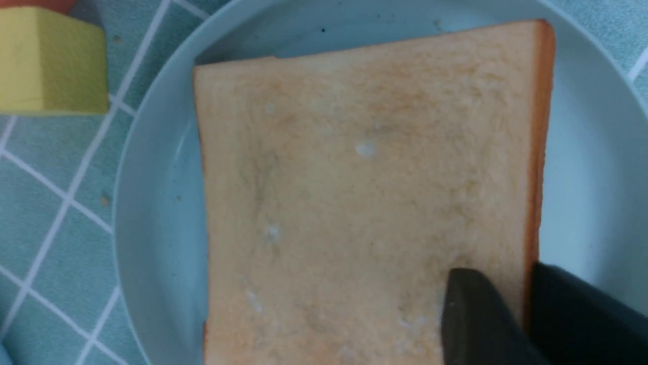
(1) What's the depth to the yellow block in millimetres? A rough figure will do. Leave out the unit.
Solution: 161
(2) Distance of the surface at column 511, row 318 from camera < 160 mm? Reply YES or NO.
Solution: YES.
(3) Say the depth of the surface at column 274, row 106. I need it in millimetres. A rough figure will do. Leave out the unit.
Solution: 133
